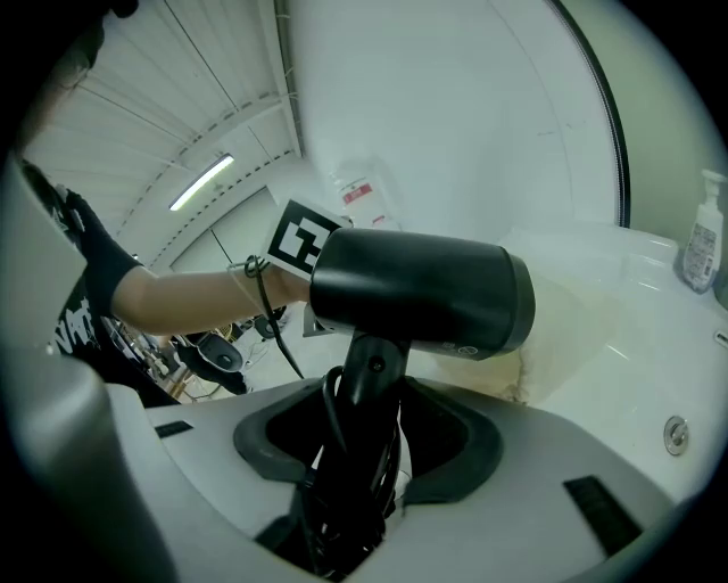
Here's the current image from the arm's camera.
farther from camera (the black hair dryer at pixel (x=421, y=293) vs pixel (x=311, y=188)) - pixel (x=311, y=188)
viewer distance to pixel (x=261, y=402) - 0.07 meters
range to pixel (x=232, y=200) - 3.06 meters
